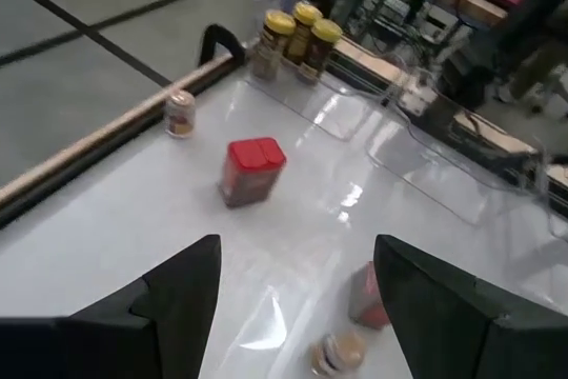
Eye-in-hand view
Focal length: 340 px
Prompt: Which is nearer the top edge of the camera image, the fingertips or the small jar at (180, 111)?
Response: the small jar at (180, 111)

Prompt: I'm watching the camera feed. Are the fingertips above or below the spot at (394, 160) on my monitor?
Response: below

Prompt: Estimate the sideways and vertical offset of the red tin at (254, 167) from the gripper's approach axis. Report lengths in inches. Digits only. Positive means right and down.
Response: -1.2, 2.1

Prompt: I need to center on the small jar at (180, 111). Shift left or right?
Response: left

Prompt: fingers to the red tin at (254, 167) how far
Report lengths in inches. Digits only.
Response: 11.4

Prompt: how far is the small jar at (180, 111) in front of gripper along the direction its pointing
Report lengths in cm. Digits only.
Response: 37.3

